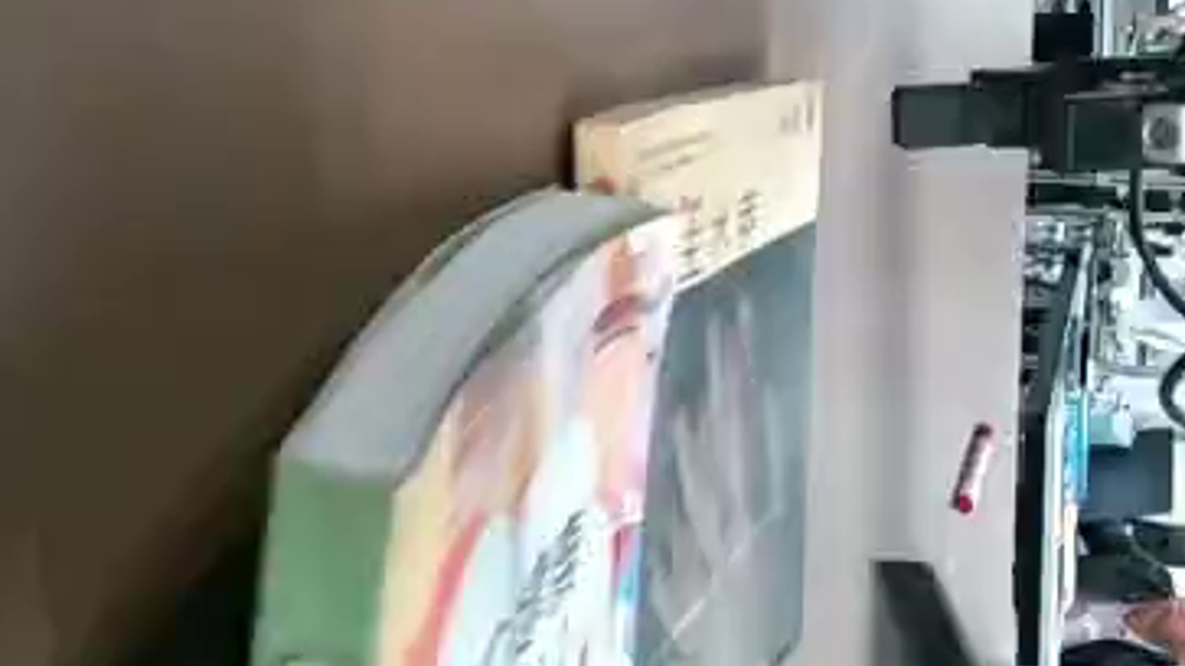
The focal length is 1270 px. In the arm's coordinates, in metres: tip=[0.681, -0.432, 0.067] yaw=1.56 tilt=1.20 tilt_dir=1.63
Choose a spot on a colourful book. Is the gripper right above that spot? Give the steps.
Colourful book: at (729, 161)
Spot straight below the gripper: (460, 578)
Offset right in the picture ≈ 0.218 m
Offset up in the picture ≈ 0.045 m
Picture right, in the arm's axes = (cos(yaw), sin(yaw)) = (cos(1.56), sin(1.56)) = (0.011, 1.000)
Picture up, in the arm's axes = (-sin(yaw), cos(yaw)) = (-1.000, 0.011)
Move = offset right × picture right + offset up × picture up = 0.218 × (0.011, 1.000) + 0.045 × (-1.000, 0.011) = (-0.043, 0.218) m
Goal = tip + move = (0.681, -0.432) + (-0.043, 0.218) = (0.638, -0.214) m
Length of the move = √((-0.043)² + 0.218²) = 0.222 m
Lined up (within 0.02 m)? 0.222 ≥ 0.02, so no
